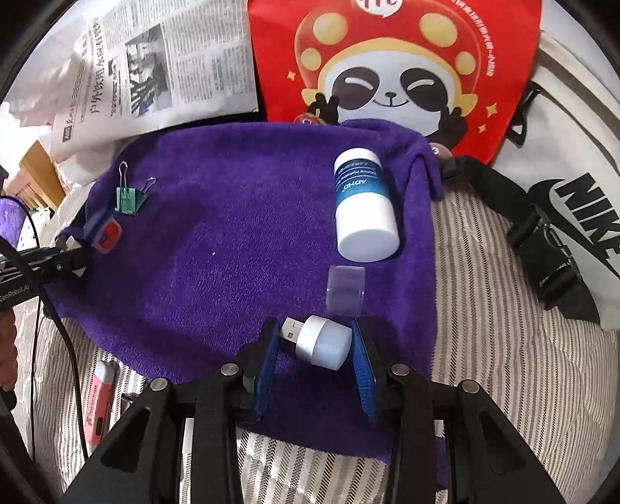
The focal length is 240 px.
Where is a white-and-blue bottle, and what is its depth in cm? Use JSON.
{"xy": [363, 206], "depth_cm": 12.8}
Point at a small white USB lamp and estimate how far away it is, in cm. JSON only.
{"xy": [320, 340], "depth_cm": 10.4}
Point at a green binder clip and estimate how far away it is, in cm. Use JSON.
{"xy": [130, 198], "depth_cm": 17.8}
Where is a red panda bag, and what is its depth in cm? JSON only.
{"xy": [394, 70], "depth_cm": 12.9}
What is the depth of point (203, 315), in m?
0.136
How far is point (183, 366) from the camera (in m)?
0.119
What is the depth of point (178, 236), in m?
0.167
